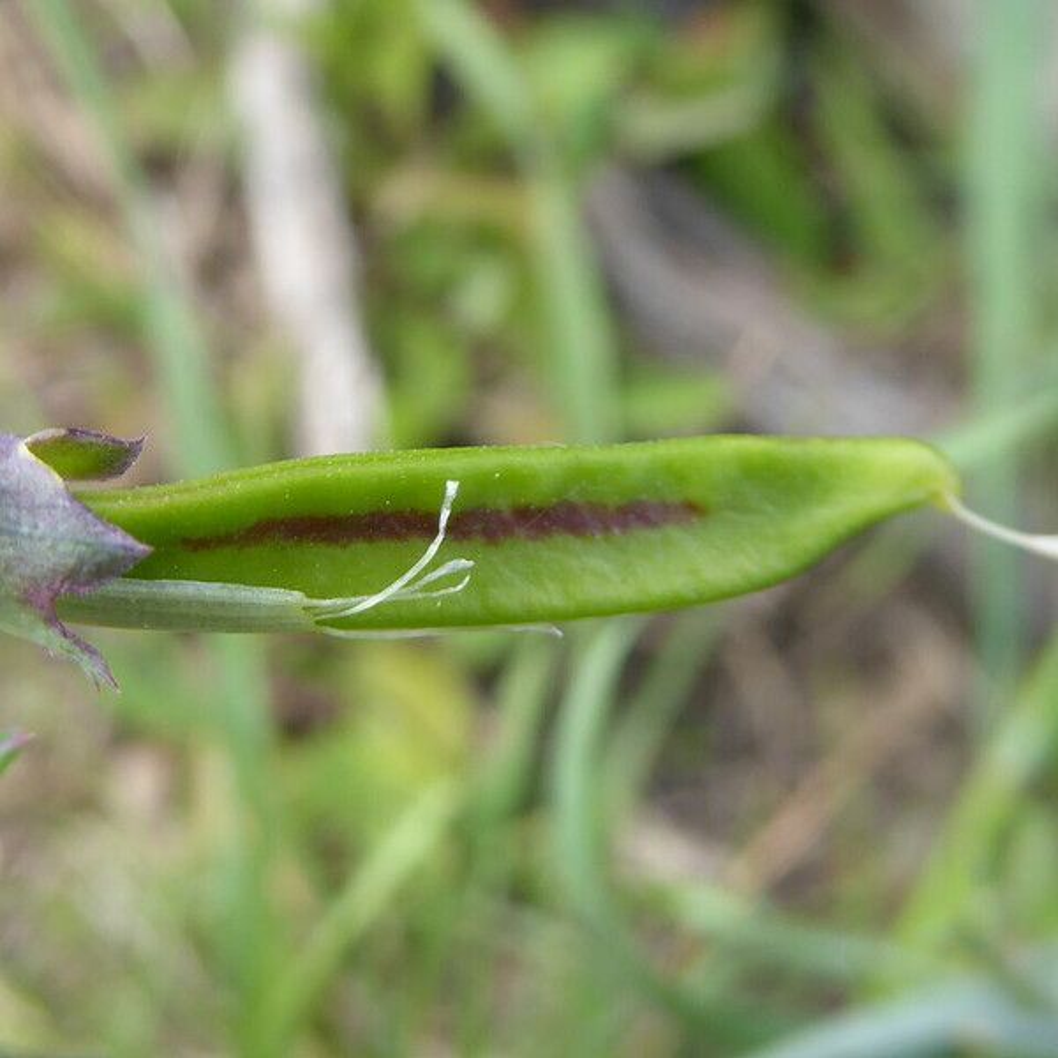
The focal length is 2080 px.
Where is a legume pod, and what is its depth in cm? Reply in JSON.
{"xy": [498, 535], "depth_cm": 7.2}
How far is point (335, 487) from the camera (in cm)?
6.9
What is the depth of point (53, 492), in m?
0.065
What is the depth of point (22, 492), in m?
0.066
